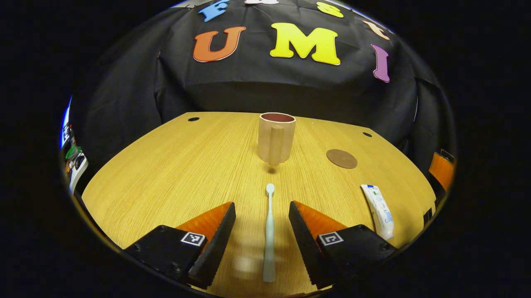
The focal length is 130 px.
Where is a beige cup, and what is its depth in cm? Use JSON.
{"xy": [276, 138], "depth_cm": 20.4}
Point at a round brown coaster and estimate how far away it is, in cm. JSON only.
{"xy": [341, 158], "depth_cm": 29.7}
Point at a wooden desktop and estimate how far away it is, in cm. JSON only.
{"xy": [174, 165], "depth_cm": 23.7}
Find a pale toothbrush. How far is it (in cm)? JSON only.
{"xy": [269, 231], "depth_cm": 13.6}
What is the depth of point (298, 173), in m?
0.249
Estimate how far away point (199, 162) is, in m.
0.255
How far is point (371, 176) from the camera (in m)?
0.238
